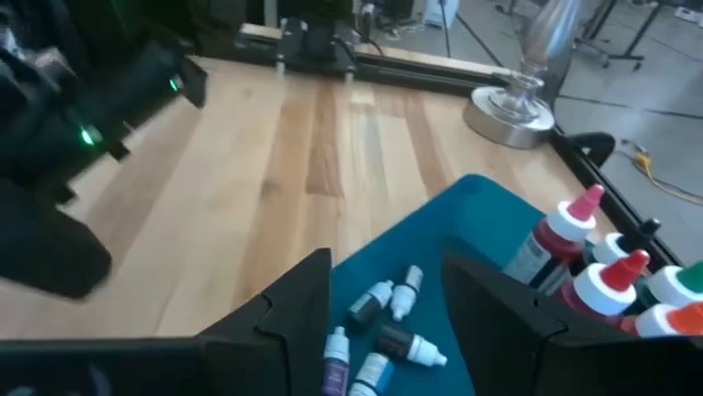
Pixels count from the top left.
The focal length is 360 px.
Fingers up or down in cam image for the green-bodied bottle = down
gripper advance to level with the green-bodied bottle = 8.5 cm
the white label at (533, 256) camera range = 26.6 cm
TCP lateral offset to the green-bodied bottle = right: 18.1 cm
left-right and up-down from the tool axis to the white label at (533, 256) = right: 12.5 cm / down: 7.7 cm
